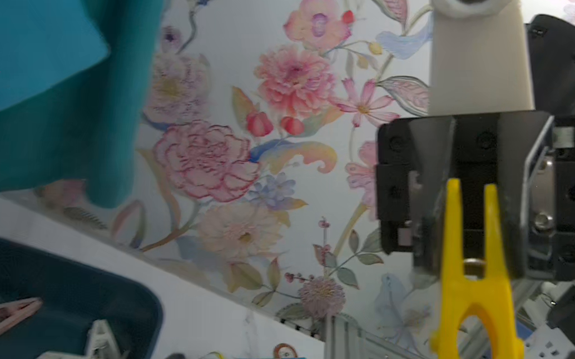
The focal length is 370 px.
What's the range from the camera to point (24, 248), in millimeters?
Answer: Approximately 488 millimeters.
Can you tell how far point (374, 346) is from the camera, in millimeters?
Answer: It's about 718 millimeters away.
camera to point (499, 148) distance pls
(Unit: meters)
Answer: The camera is 0.126 meters from point (499, 148).
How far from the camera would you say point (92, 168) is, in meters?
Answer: Its depth is about 0.233 meters.
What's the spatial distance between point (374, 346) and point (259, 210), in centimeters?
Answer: They're about 33.3 centimeters apart.
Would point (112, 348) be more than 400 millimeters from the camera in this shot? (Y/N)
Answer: Y
